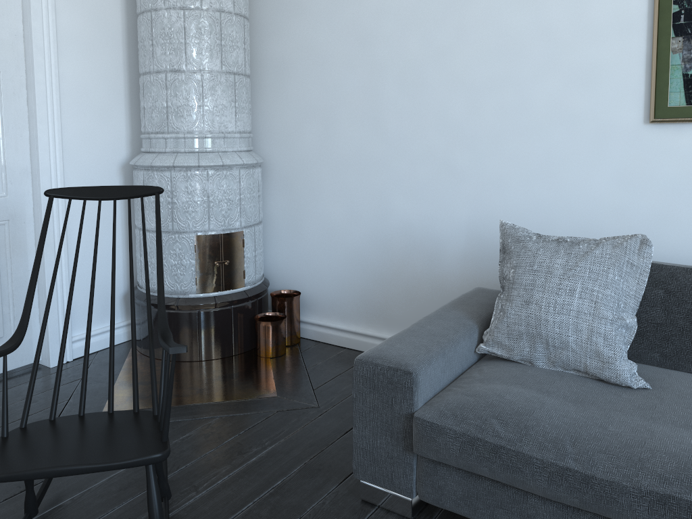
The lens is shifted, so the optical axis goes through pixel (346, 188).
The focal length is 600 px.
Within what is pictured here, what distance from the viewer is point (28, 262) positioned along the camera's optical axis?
3.00m

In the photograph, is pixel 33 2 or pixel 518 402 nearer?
pixel 518 402

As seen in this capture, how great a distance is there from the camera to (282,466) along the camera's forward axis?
212 centimetres

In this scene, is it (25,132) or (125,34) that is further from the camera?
(125,34)

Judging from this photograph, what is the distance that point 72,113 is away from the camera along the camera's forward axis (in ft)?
10.2

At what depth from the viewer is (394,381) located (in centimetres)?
179

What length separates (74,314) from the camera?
10.4 feet

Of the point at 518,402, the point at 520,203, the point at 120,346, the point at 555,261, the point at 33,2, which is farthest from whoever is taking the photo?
the point at 120,346

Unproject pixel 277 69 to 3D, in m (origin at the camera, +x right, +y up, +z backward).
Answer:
(-0.40, 0.69, -3.43)

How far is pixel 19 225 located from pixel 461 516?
242cm

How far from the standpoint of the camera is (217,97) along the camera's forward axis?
3108mm

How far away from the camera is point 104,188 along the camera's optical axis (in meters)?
2.10

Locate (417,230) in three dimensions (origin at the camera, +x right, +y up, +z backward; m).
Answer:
(0.36, -0.21, -3.01)

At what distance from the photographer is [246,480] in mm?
2044

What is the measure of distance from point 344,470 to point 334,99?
1.87 metres

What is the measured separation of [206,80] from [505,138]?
1530 mm

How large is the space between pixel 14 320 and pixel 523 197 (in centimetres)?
254

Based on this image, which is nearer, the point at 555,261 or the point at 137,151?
the point at 555,261

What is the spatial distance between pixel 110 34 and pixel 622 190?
2707 mm

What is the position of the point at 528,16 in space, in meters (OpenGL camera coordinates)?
(0.80, 0.76, -2.62)

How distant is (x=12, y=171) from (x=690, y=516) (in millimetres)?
2997

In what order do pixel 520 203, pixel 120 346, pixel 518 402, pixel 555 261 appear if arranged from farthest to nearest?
pixel 120 346, pixel 520 203, pixel 555 261, pixel 518 402

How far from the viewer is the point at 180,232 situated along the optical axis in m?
3.07
